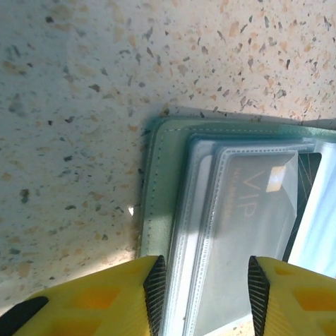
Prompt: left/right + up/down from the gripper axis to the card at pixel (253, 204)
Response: Needs 1.8 cm right and 1.2 cm up to point at the card at pixel (253, 204).

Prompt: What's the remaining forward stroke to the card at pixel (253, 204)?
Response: Around 2.2 cm to go.

